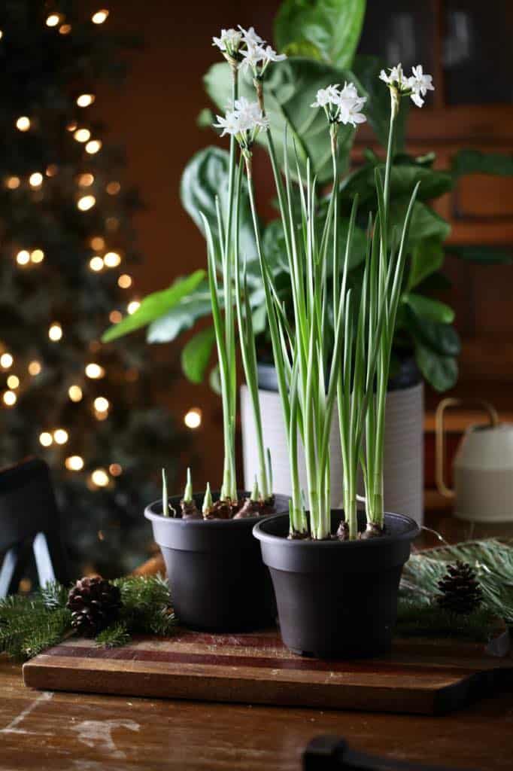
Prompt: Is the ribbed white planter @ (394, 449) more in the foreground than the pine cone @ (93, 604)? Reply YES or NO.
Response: NO.

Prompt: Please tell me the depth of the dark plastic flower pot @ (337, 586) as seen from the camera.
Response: The depth is 1.41 meters.

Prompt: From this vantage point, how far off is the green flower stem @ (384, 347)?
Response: 1.46 meters or so.

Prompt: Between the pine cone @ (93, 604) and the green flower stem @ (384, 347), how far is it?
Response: My estimate is 0.39 meters.

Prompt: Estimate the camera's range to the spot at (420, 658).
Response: It's roughly 1.44 meters from the lens.

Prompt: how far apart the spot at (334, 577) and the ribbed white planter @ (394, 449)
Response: 0.58 meters

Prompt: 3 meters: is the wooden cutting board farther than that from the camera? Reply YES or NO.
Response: NO.

